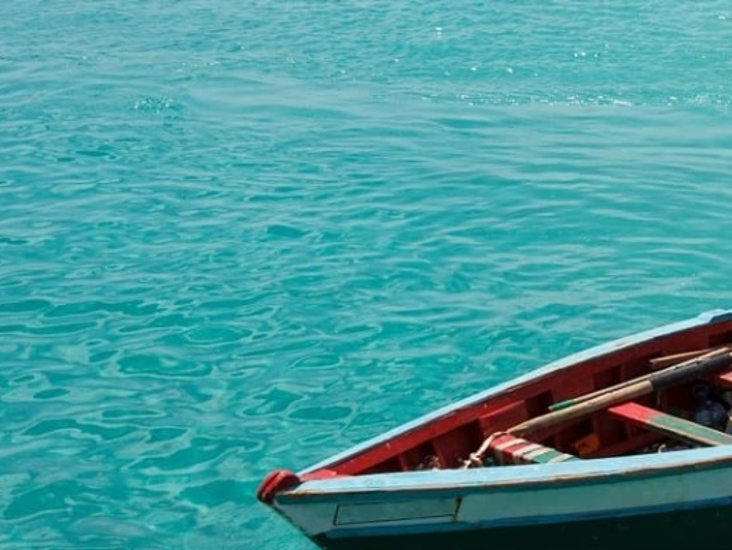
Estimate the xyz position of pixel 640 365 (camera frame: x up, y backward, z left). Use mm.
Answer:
(-578, -11356, -1745)

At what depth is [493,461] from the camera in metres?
9.84

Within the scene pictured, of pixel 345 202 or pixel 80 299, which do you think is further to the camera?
pixel 345 202

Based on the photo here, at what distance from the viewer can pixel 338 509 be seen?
29.2 ft

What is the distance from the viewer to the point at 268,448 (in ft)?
42.7

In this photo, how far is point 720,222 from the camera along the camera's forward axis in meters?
18.7

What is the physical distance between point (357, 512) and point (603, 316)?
7134 millimetres

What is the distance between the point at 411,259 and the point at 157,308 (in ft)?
8.96

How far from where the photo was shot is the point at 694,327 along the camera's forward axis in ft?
38.3

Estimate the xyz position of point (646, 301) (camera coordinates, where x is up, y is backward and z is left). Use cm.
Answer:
(-24, -1614, -253)

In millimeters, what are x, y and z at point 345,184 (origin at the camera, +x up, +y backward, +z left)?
(1038, -20999, 218)

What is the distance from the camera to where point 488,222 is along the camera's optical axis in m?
19.2

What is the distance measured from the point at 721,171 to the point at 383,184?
13.1 ft

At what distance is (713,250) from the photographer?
1765 centimetres

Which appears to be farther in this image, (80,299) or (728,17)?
(728,17)

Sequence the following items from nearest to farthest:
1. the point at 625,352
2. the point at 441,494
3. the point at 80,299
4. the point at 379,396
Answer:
1. the point at 441,494
2. the point at 625,352
3. the point at 379,396
4. the point at 80,299

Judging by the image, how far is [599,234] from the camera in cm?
1848

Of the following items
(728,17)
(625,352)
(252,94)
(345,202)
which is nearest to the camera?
(625,352)

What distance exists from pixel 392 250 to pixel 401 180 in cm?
305

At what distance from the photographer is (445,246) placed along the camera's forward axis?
18267 millimetres

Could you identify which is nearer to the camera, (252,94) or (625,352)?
(625,352)

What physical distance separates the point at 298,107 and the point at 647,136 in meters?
5.23

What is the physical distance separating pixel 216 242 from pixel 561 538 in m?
9.79
